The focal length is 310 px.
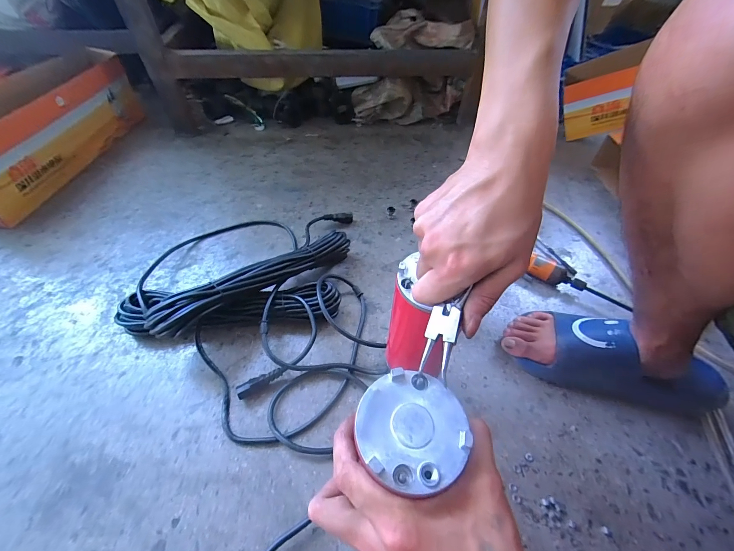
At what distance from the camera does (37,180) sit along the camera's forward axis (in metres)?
0.71

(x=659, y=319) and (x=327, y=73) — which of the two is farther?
(x=327, y=73)

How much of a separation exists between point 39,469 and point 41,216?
0.62 m

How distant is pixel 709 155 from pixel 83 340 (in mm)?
762

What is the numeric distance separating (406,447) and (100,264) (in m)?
0.69

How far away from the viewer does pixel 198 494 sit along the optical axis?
371 mm

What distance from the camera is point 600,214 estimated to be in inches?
30.14

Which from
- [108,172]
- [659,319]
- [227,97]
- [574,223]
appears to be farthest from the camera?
[227,97]

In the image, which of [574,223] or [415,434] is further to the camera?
[574,223]

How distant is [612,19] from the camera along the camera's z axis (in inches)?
54.77

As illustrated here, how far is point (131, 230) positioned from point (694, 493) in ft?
3.38

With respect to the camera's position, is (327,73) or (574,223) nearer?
(574,223)

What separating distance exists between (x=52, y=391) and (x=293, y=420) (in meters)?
0.35

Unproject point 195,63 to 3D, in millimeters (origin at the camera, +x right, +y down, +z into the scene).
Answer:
(-460, -567, 834)

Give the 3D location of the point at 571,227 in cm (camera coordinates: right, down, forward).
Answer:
(47.7, -11.2, 72.9)

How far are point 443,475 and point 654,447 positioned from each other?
43.4 cm

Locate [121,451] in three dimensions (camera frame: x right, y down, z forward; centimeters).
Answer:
(-31.6, 22.6, 40.1)

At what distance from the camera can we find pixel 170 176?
2.765 feet

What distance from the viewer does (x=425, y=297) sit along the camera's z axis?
240mm

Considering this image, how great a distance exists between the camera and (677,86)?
0.18 metres

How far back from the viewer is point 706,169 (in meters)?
0.20

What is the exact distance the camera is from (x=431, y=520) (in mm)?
184

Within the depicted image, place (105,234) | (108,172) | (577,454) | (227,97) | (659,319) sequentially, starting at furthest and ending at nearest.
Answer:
(227,97) → (108,172) → (105,234) → (577,454) → (659,319)
